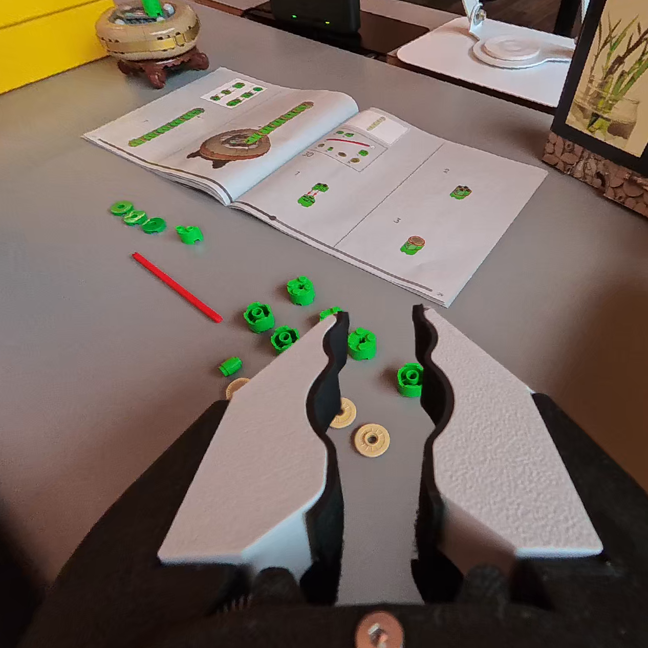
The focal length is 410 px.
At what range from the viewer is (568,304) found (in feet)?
0.784

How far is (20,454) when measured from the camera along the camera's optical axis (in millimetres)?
231

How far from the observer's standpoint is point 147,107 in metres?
0.468

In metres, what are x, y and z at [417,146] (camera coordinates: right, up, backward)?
(0.088, 0.155, -0.369)

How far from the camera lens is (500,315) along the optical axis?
24.2cm

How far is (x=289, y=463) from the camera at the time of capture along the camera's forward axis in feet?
0.259

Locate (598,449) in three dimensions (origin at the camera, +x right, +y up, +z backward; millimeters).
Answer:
(54, -25, -72)

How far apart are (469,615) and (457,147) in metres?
0.384

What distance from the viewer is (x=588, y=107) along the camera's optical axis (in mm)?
283

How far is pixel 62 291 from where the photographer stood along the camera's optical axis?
30.7 centimetres

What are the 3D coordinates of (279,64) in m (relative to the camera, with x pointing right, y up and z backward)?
(-0.042, 0.294, -0.510)

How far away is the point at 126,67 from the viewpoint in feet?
1.669

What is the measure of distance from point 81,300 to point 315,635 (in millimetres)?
297

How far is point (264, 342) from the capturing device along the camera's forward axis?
0.255m

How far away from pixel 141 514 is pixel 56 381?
21.8 centimetres
